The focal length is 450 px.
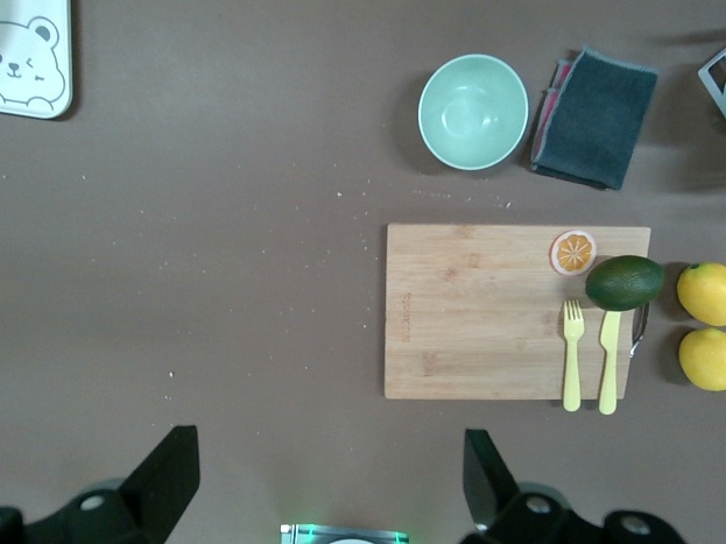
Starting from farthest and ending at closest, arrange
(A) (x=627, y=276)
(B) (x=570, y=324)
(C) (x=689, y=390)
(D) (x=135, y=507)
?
(C) (x=689, y=390)
(B) (x=570, y=324)
(A) (x=627, y=276)
(D) (x=135, y=507)

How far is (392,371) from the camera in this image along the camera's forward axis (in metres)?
0.60

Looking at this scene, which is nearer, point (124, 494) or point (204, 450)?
point (124, 494)

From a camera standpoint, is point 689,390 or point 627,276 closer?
point 627,276

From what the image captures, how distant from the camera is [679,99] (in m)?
0.53

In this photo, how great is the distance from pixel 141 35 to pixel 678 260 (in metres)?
0.72

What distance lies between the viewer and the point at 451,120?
1.732 ft

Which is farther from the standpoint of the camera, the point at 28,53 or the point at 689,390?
the point at 689,390

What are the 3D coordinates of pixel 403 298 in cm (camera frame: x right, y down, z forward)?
(5.2, 3.4, 57.9)

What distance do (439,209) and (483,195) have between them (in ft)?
0.18

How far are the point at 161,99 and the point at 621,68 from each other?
539 mm

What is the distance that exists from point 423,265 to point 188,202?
306mm

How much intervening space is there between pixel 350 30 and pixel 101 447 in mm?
658

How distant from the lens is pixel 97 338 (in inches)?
24.01

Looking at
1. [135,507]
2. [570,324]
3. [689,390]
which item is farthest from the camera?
[689,390]

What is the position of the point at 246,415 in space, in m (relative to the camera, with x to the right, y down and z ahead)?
(-0.164, 0.202, 0.633)

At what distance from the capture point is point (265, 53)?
52.7cm

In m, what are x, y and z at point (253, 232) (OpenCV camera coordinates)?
(-0.139, -0.050, 0.574)

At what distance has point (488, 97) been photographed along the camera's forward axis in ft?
1.68

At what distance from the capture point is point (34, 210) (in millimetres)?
572

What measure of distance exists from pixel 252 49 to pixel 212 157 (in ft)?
0.44

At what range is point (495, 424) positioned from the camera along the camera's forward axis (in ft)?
2.06

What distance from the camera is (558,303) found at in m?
0.57
